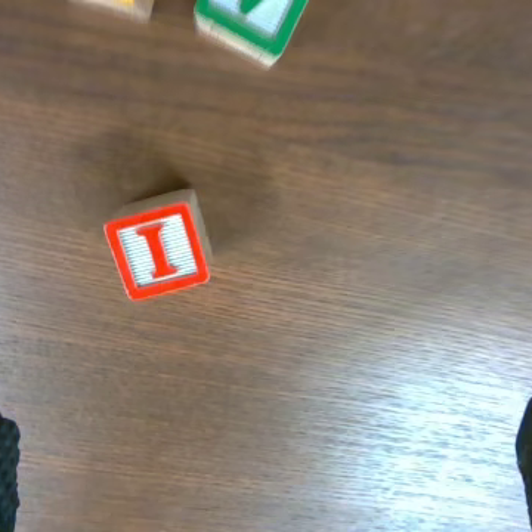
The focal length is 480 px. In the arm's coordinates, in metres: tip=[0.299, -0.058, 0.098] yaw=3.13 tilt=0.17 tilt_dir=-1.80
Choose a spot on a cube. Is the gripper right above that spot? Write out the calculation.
Cube: pixel (250, 24)
Where the gripper would land: (241, 272)
Error right in the image ≈ 0.002 m
Error up in the image ≈ 0.088 m
Image right, in the arm's axes = (cos(yaw), sin(yaw)) = (cos(3.13), sin(3.13)) = (-1.000, 0.012)
Image up, in the arm's axes = (-sin(yaw), cos(yaw)) = (-0.012, -1.000)
Move = error right × image right + error up × image up = 0.002 × (-1.000, 0.012) + 0.088 × (-0.012, -1.000) = (-0.003, -0.088) m
New position = tip + move = (0.299, -0.058) + (-0.003, -0.088) = (0.296, -0.146) m
Distance to move = √((-0.003)² + (-0.088)²) = 0.088 m
Lined up (within 0.02 m)? 0.088 ≥ 0.02, so no
